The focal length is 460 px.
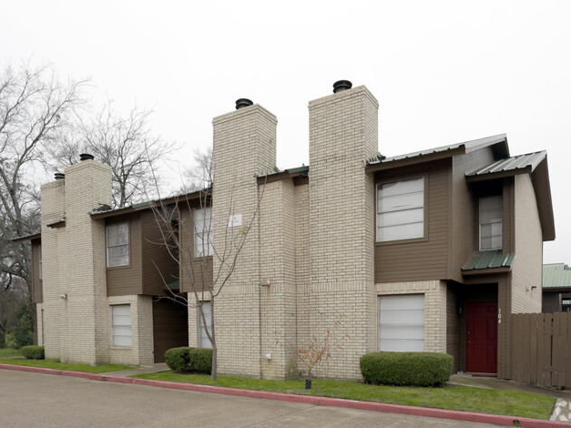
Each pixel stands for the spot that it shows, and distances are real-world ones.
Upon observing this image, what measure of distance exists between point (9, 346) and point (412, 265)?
24.5m

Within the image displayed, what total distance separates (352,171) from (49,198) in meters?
13.9

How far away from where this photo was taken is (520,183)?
13292mm

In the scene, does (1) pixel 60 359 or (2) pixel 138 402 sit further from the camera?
(1) pixel 60 359

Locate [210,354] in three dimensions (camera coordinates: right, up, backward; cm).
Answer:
(-212, -399, -1318)

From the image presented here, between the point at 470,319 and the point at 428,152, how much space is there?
4.98 metres

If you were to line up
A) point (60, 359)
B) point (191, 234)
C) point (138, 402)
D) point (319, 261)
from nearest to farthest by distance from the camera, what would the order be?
1. point (138, 402)
2. point (319, 261)
3. point (191, 234)
4. point (60, 359)

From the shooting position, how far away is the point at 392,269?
11.8 meters

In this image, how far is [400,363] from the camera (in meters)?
10.5

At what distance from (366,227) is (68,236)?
1230 cm

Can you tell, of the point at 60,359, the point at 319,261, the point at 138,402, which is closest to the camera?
the point at 138,402

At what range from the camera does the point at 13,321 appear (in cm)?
3237

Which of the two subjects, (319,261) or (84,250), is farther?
(84,250)

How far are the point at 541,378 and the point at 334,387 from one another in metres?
4.86

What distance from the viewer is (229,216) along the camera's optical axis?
13622 mm

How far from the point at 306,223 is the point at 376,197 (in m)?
2.10

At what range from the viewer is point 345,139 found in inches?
483

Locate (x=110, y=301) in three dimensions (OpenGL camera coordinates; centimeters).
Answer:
(-654, -329, -1738)

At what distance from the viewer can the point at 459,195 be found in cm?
1177

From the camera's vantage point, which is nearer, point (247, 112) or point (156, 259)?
point (247, 112)

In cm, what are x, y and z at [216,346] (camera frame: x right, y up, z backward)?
(-196, -376, -1319)

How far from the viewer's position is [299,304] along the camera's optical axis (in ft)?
42.2

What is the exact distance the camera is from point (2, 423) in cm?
854
